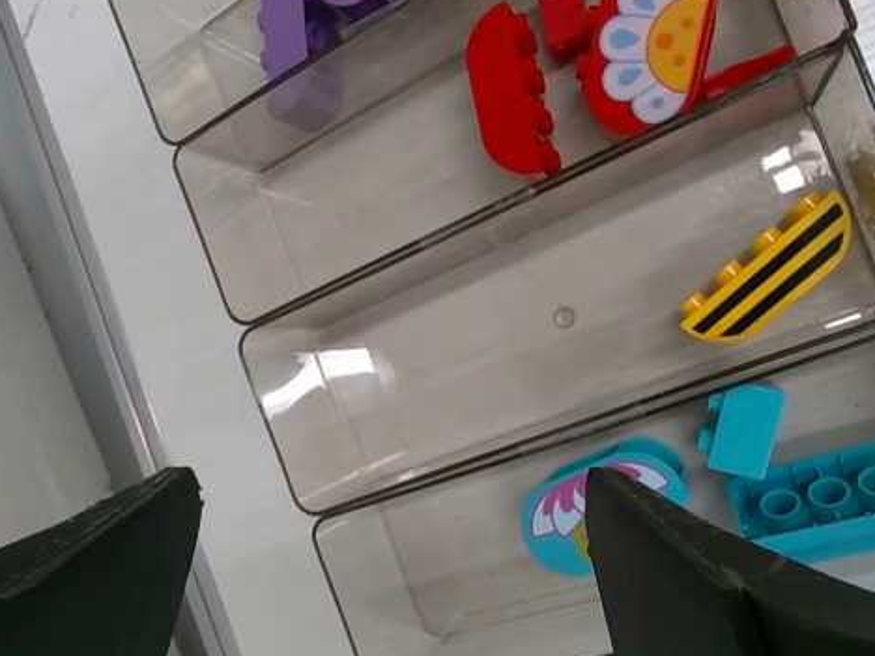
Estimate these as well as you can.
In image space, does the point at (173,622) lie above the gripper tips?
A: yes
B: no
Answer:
B
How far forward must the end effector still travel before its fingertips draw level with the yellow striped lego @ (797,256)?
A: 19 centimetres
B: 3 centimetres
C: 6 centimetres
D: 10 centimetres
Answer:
D
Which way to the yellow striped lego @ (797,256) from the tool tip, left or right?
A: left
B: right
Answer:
B
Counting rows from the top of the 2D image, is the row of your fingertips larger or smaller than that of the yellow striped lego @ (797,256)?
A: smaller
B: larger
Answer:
B
